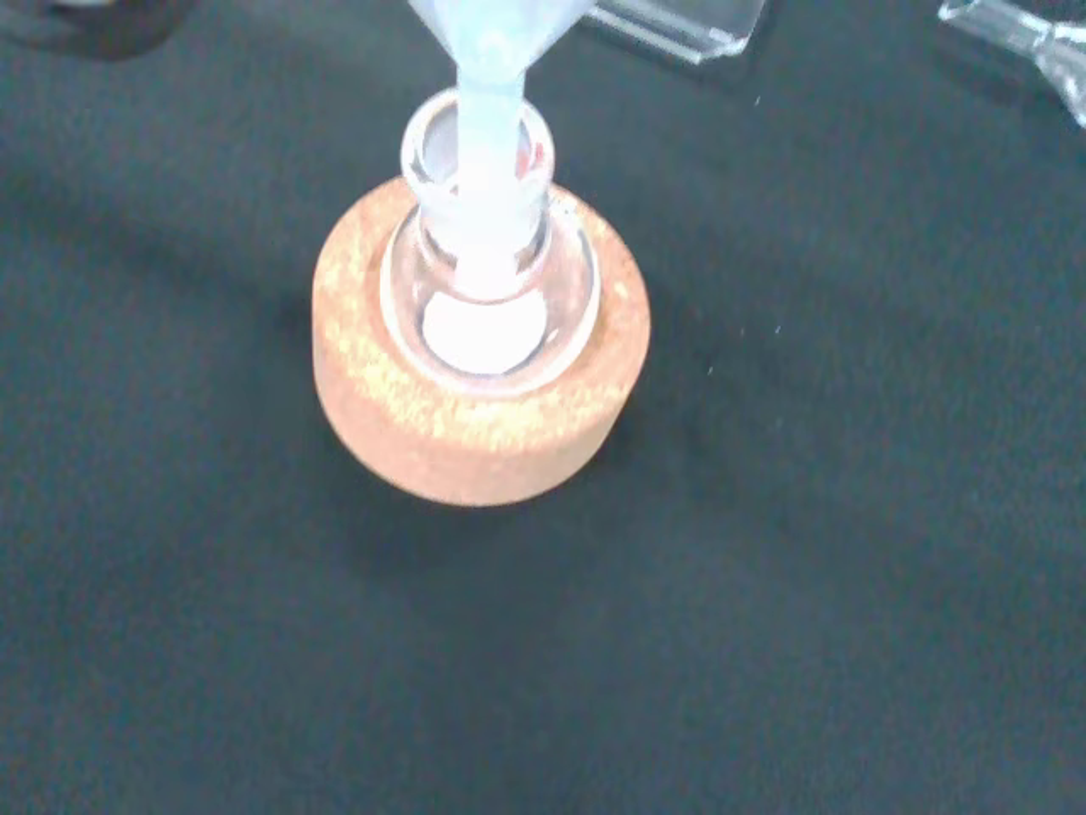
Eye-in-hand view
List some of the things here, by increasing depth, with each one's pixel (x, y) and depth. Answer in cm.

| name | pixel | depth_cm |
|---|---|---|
| round cork stand | [431, 442] | 22.1 |
| clear glass flask | [484, 299] | 22.3 |

